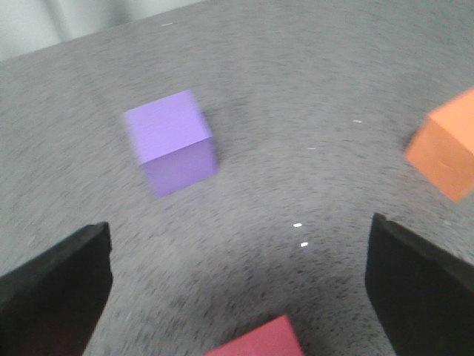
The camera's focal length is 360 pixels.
grip width for the purple cube located at [172, 139] (cm): 6.4
depth at the purple cube located at [172, 139] (cm): 30.8
